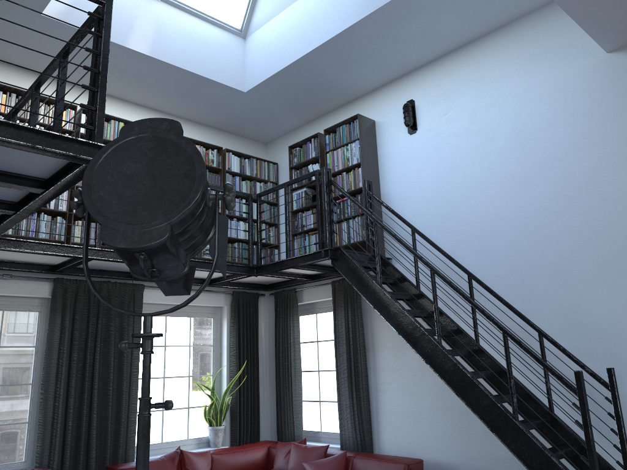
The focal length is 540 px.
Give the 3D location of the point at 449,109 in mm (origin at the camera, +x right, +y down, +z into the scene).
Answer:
(1385, -1058, 5516)

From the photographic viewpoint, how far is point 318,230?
5.29 meters

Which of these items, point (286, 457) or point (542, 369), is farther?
point (286, 457)

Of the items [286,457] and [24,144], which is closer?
[24,144]

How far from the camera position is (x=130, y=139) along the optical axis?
1394 mm

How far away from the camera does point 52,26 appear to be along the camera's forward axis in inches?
195

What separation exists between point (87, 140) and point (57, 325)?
3293 millimetres

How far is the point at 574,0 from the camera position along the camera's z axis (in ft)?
12.4

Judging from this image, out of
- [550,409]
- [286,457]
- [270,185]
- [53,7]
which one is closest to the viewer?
[550,409]

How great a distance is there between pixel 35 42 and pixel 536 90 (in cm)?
468

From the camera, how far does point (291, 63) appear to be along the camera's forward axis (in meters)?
5.71

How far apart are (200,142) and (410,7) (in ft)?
9.94

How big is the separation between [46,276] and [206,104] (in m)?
2.63

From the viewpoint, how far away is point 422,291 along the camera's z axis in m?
5.40

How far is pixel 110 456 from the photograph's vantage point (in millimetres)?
5261

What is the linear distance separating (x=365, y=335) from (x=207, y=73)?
3321mm

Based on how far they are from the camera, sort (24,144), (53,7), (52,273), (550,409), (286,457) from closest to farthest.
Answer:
1. (24,144)
2. (550,409)
3. (53,7)
4. (52,273)
5. (286,457)

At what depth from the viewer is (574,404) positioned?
3418 millimetres

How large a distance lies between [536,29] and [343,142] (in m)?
2.26

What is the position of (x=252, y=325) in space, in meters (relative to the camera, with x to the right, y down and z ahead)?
(-0.76, 1.40, 6.76)

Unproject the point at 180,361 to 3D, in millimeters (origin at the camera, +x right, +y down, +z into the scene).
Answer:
(-1526, 1713, 6244)

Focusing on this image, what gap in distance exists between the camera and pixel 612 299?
163 inches

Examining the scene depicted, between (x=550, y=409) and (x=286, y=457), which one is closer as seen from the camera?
(x=550, y=409)
